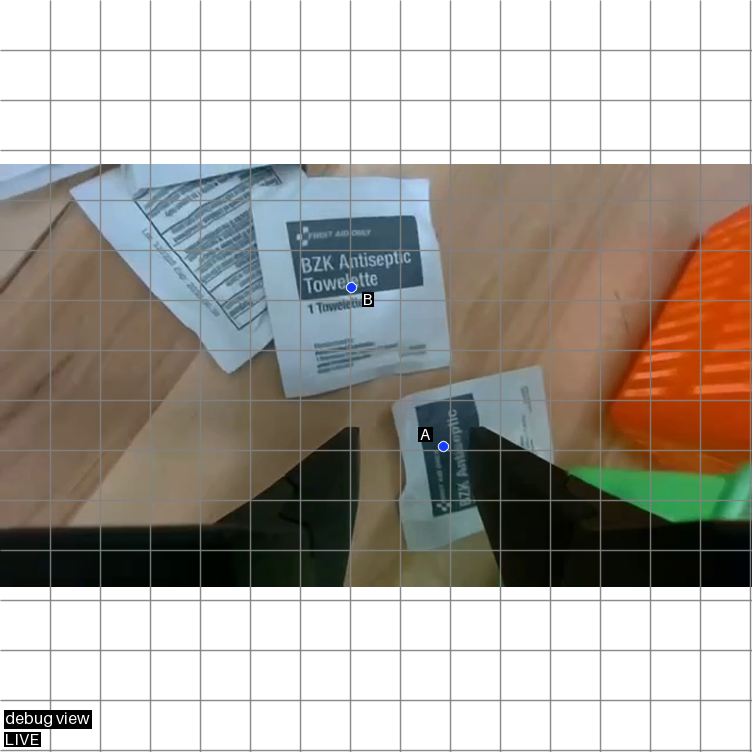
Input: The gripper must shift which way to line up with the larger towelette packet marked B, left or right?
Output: Relative to the gripper, the larger towelette packet marked B is on the left.
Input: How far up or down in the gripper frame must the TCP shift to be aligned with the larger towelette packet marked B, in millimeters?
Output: The vertical component of the larger towelette packet marked B's offset from the gripper axis, in the wrist image, is 41 mm up.
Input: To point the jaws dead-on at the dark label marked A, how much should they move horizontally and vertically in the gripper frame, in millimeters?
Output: Centering the claw on the dark label marked A means moving it 9 mm to the right and 7 mm down.
